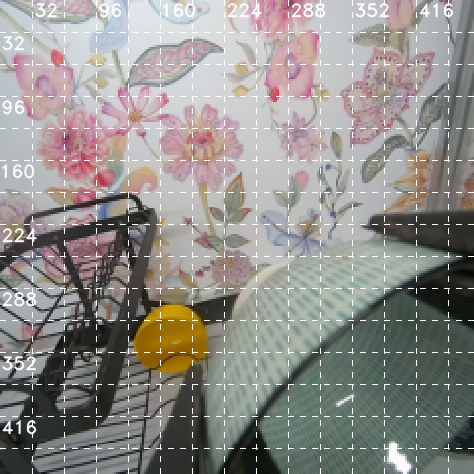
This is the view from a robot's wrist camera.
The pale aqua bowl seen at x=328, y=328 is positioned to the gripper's right.
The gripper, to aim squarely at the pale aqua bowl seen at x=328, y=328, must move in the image up.
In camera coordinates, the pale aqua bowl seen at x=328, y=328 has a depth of 2.3 inches.
